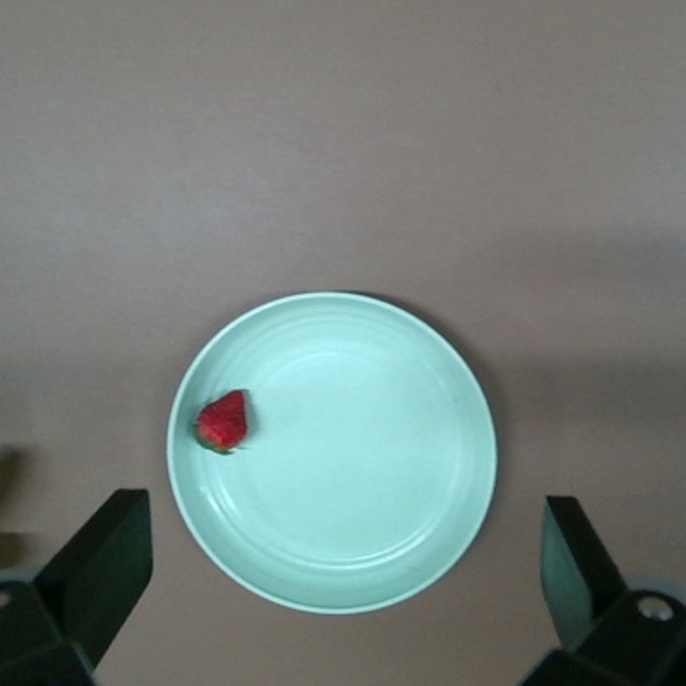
(1) Relative to the hand, does the strawberry at pixel 222,421 fall on the left or right?
Solution: left
(2) How far must you still advance to be level with the strawberry at pixel 222,421 (inches)? Number only.
Solution: 9.1
(3) Determine whether the gripper is lined up with the plate at pixel 352,498 to a tolerance of 2 inches.
Solution: no
(4) What's the remaining forward stroke to the plate at pixel 352,498 (inches)? Number only.
Solution: 9.8
